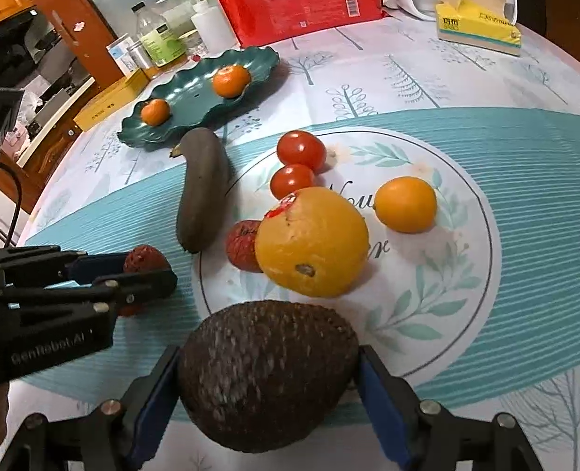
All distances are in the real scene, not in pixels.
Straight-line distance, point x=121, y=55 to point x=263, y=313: 77.3 cm.
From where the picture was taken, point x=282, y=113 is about 27.3 cm away.
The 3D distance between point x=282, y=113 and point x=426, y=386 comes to 26.1 cm.
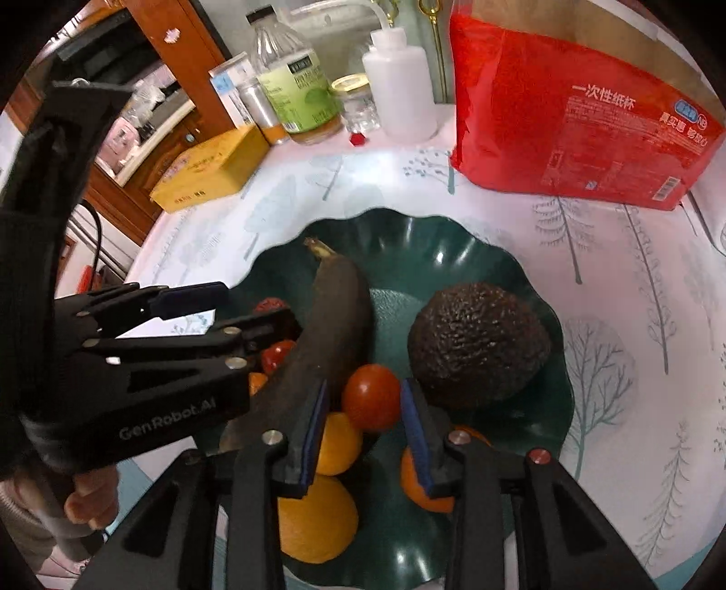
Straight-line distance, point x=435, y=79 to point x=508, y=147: 21.1 cm.
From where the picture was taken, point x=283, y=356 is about 15.5 cm away.
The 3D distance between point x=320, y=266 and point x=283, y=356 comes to 6.2 cm.
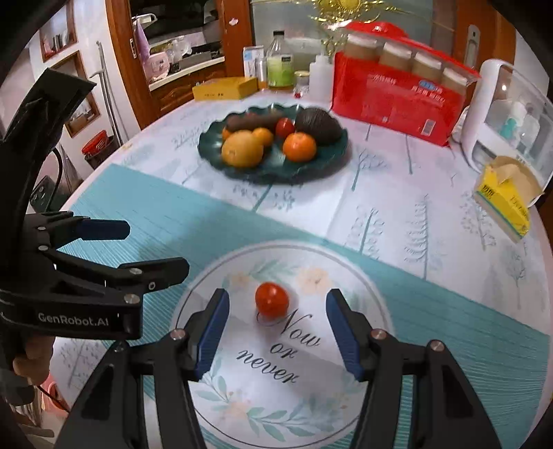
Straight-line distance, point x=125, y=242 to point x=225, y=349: 19.2 cm.
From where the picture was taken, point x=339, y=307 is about 9.9 cm away.
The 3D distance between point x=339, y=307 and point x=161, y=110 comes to 151.9 cm.
